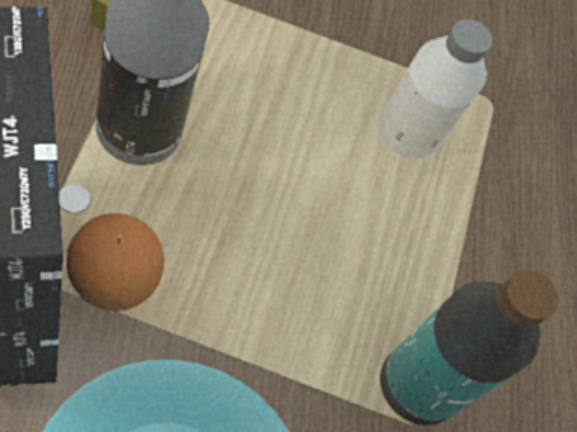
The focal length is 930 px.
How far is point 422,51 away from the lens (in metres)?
0.717

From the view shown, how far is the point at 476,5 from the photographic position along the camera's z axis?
2.898 ft

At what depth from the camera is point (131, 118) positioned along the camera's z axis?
66.6 centimetres

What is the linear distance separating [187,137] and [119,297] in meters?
0.173

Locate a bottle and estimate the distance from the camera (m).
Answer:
(467, 346), 0.572 m

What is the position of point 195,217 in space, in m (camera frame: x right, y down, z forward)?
(-0.072, 0.001, 0.715)

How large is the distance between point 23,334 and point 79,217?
0.170 m

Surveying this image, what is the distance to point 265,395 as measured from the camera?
2.185 feet

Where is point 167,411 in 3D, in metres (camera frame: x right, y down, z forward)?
(-0.083, 0.135, 0.636)

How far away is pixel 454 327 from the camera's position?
1.895 feet

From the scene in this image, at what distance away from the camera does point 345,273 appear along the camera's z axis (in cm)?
72.4

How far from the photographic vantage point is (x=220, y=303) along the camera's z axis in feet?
2.258

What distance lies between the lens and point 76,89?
74.2 centimetres

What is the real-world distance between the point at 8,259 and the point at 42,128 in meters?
0.076
